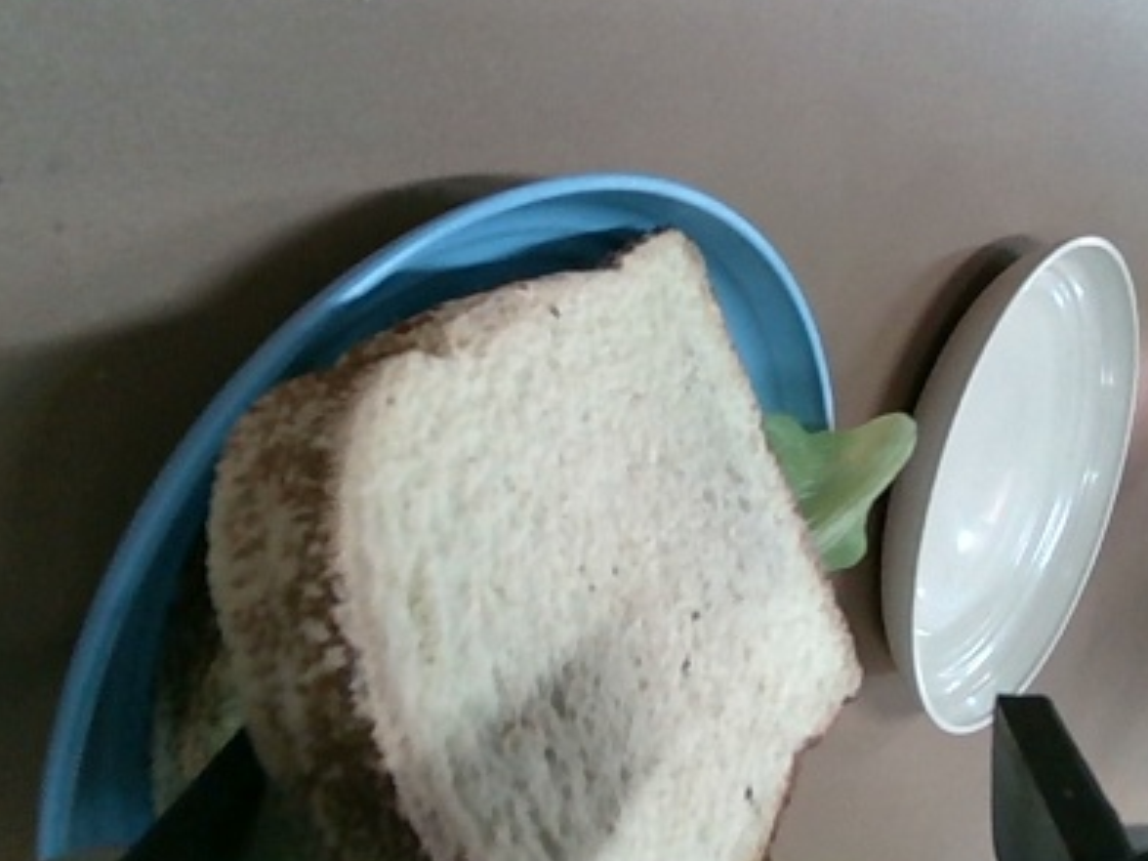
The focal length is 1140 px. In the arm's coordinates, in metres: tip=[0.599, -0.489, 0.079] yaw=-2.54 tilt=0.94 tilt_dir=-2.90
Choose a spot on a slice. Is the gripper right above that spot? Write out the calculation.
Slice: at (540, 642)
Going straight down, the gripper lands at: (611, 695)
Offset right in the image ≈ -0.009 m
Offset up in the image ≈ 0.013 m
Image right, in the arm's axes = (cos(yaw), sin(yaw)) = (cos(-2.54), sin(-2.54)) = (-0.824, -0.566)
Image up, in the arm's axes = (-sin(yaw), cos(yaw)) = (0.566, -0.824)
Move = offset right × image right + offset up × image up = -0.009 × (-0.824, -0.566) + 0.013 × (0.566, -0.824) = (0.015, -0.006) m
Target = tip + move = (0.599, -0.489) + (0.015, -0.006) = (0.614, -0.495) m
Length of the move = √(0.015² + (-0.006)²) = 0.016 m
Lined up (within 0.02 m)? 0.016 < 0.02, so yes
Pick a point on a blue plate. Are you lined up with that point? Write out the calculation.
Blue plate: at (540, 226)
Going straight down, the gripper lands at: (611, 695)
Offset right in the image ≈ 0.044 m (as if seen from straight overhead; perspective puts the point's pixel left of the landing spot)
Offset up in the image ≈ 0.052 m
Image right, in the arm's axes = (cos(yaw), sin(yaw)) = (cos(-2.54), sin(-2.54)) = (-0.824, -0.566)
Image up, in the arm's axes = (-sin(yaw), cos(yaw)) = (0.566, -0.824)
Move = offset right × image right + offset up × image up = 0.044 × (-0.824, -0.566) + 0.052 × (0.566, -0.824) = (-0.007, -0.068) m
Target = tip + move = (0.599, -0.489) + (-0.007, -0.068) = (0.592, -0.557) m
Length of the move = √((-0.007)² + (-0.068)²) = 0.068 m
Lined up (within 0.02 m)? 0.068 ≥ 0.02, so no
